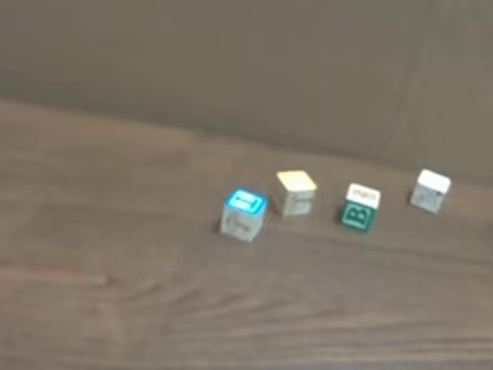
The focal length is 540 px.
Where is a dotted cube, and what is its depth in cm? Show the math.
Pixel: (363, 197)
Endpoints: (354, 226), (367, 187)
Size in the image = sqrt((367 - 354)**2 + (226 - 187)**2) = 41 px
Physical size ~ 4.0 cm
Distance from the camera = focal length * physical size / size in the image = 540 * 4.0 / 41 = 52.7 cm
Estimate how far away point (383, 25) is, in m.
0.554
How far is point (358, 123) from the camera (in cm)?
61.8
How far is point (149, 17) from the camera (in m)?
0.559
